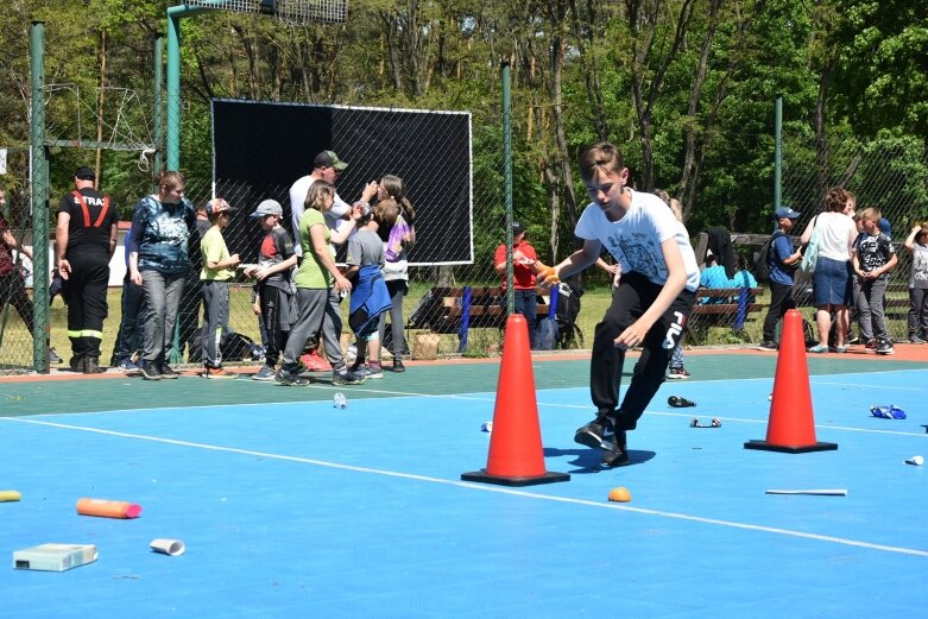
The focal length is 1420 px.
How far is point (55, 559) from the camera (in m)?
5.30
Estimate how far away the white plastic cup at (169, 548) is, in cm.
557.4
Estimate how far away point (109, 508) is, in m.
6.39
